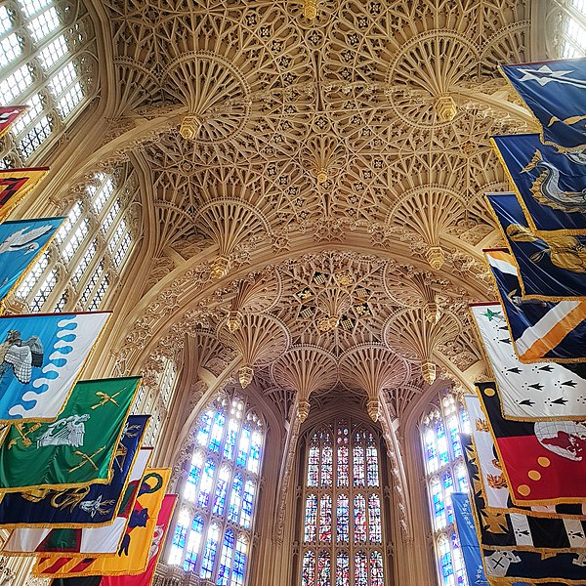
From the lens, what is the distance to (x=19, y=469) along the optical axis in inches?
370

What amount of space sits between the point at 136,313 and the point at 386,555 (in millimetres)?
16635

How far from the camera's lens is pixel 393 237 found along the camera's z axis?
20594 millimetres

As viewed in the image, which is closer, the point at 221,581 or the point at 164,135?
the point at 164,135

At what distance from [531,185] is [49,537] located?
1121 cm

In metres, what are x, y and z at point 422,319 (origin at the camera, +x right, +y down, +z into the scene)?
(5.85, 1.21, 24.03)

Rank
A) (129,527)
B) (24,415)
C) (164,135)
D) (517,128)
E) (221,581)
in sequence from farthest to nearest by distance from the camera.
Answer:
1. (221,581)
2. (164,135)
3. (517,128)
4. (129,527)
5. (24,415)

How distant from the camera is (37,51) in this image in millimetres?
13461

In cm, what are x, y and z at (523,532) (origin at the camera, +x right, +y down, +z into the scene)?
(465, 485, 1076)

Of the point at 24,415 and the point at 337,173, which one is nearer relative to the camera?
the point at 24,415

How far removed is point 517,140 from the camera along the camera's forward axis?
8906 millimetres

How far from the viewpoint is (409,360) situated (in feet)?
87.4

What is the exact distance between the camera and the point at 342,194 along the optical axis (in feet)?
67.3

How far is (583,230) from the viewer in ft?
23.8

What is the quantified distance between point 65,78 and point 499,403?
1427 centimetres

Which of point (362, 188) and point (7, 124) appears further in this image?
point (362, 188)

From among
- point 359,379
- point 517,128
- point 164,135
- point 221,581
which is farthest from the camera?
point 359,379

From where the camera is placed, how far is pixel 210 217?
2052 centimetres

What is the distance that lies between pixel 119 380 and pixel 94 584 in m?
5.45

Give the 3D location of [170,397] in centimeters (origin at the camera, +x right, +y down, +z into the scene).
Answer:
(-547, 468, 2372)

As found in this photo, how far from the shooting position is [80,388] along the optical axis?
1112 centimetres

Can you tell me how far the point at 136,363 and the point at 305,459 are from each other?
1469 centimetres

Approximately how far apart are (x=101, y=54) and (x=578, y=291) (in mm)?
15381
